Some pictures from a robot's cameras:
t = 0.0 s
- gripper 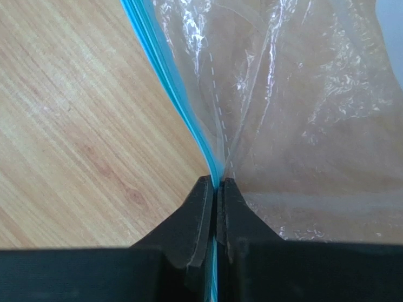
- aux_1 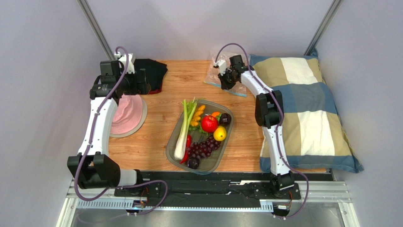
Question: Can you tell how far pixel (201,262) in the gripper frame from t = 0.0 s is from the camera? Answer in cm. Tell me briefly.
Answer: Roughly 7.1 cm from the viewpoint.

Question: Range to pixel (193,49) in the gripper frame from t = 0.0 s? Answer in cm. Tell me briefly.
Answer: Roughly 14.1 cm.

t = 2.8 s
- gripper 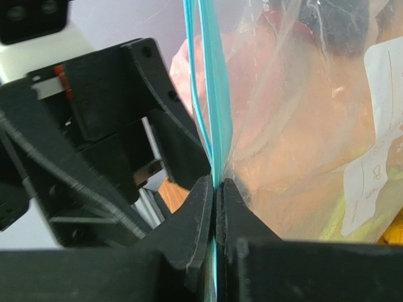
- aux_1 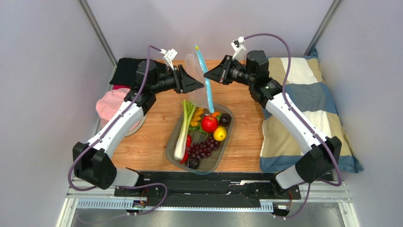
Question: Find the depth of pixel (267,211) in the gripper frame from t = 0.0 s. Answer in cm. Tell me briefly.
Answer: Looks like 15.3 cm.

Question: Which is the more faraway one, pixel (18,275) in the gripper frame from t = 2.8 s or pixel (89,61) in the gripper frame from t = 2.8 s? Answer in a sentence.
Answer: Pixel (89,61) in the gripper frame from t = 2.8 s is the farther one.

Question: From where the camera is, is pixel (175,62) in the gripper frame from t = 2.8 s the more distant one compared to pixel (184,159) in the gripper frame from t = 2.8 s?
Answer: yep

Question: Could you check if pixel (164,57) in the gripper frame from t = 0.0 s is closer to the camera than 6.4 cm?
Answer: nope

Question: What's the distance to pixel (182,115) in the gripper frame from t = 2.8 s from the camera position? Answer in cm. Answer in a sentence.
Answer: It's roughly 21.4 cm from the lens.

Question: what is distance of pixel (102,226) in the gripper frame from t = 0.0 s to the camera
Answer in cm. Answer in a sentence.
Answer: It's 16.1 cm away.

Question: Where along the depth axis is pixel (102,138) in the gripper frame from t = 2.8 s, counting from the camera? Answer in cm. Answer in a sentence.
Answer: I'd estimate 21.6 cm.

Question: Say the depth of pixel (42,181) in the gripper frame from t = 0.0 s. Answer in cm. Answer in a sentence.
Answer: It's about 15.9 cm away.

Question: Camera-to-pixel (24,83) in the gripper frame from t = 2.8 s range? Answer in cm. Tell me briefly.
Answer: Roughly 17.7 cm from the viewpoint.

